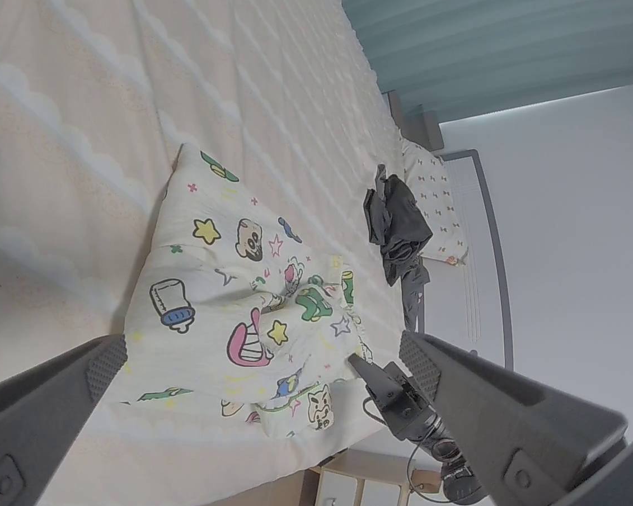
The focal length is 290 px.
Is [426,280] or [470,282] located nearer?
[426,280]

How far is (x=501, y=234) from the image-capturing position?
1.494 metres

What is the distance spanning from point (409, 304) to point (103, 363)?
109.1cm

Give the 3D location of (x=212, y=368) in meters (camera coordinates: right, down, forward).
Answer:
(-0.066, 0.079, 0.183)

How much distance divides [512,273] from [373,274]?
1097mm

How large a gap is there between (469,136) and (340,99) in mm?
1534

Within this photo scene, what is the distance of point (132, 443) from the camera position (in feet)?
0.533

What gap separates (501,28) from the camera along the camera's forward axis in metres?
1.173

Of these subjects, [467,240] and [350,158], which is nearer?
[350,158]

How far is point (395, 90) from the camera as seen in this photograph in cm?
171.6

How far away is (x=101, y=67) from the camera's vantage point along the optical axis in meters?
0.141

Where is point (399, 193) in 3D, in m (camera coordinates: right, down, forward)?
(0.254, -0.171, 0.863)

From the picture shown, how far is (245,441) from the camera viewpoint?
27.4cm

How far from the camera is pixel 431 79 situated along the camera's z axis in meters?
1.591

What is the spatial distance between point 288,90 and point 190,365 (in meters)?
0.408

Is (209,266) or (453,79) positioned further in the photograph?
(453,79)

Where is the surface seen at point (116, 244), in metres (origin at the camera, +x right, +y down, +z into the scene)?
(-0.131, -0.001, 0.164)

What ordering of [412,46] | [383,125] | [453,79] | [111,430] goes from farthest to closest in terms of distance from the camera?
[453,79] → [412,46] → [383,125] → [111,430]

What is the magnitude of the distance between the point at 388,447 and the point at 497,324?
82.7cm

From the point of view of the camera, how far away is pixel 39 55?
0.100m

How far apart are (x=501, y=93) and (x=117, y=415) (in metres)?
2.303

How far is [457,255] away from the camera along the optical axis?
1486 millimetres

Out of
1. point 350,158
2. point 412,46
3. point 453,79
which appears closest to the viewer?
point 350,158
